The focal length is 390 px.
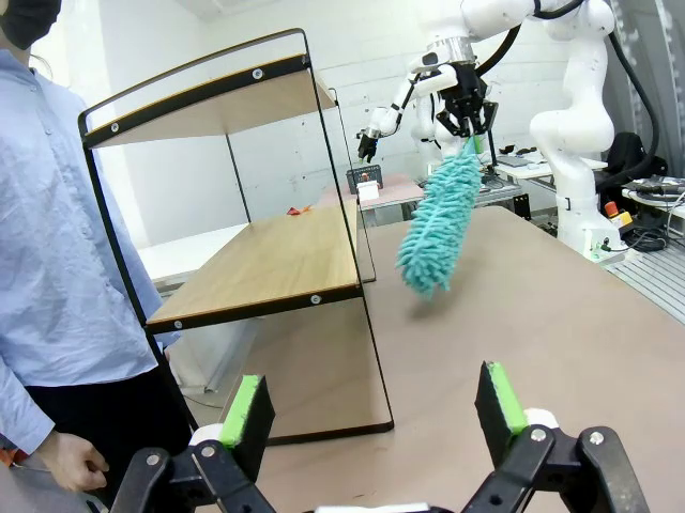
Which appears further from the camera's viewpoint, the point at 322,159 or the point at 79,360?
the point at 322,159

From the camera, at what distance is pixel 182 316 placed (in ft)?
1.052

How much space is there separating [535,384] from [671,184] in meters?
1.150

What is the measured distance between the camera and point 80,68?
5.018ft

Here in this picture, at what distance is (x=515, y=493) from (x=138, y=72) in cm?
246.7

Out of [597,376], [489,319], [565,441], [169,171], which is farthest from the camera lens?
[169,171]

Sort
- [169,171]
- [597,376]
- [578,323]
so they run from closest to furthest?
1. [597,376]
2. [578,323]
3. [169,171]

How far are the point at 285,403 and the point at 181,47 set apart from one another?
2.955m

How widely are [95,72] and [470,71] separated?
1.878 metres

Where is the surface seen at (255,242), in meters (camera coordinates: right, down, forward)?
(-0.122, -0.028, 0.528)

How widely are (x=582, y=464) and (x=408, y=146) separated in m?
3.481

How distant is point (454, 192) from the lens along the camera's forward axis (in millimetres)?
597

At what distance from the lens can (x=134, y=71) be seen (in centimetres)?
181.6

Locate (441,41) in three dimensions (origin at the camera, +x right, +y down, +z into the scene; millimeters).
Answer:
(183, -413, 626)

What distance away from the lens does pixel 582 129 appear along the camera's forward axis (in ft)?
2.460

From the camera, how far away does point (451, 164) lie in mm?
635

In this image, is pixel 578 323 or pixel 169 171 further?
pixel 169 171

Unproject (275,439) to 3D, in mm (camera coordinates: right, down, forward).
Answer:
(-70, 184, 369)

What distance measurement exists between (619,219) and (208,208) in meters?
2.453

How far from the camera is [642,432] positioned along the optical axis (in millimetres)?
249

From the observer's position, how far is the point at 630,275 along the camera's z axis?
76.6 centimetres

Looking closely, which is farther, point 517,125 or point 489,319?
point 517,125

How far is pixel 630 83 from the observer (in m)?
2.540
